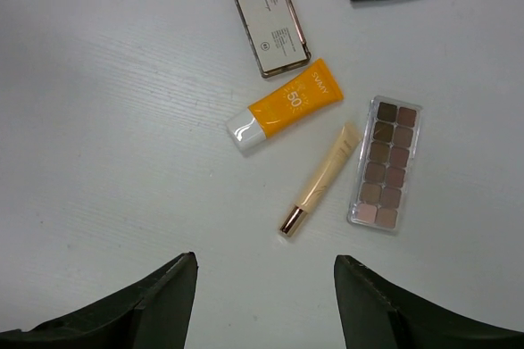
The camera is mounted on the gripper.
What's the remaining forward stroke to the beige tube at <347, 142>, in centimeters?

The approach depth from the fingertips to the beige tube at <347, 142> is about 19.1 cm.

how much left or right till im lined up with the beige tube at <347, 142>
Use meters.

The left/right gap between the gripper fingers and the beige tube at <347, 142> measures 0.079 m to the right.

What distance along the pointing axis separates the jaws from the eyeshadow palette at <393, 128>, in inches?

In the gripper's forward direction, the gap from the tips to the eyeshadow palette at <393, 128> measures 8.3 in.

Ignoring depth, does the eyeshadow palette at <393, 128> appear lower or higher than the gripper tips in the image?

In the image, the eyeshadow palette at <393, 128> appears higher than the gripper tips.

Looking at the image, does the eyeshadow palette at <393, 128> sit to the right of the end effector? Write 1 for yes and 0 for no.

1

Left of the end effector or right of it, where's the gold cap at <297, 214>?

To bring the tool in line with the gold cap at <297, 214>, nudge it right.

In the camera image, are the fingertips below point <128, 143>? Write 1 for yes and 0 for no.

1.

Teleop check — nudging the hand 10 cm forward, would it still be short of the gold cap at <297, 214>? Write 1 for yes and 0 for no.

1

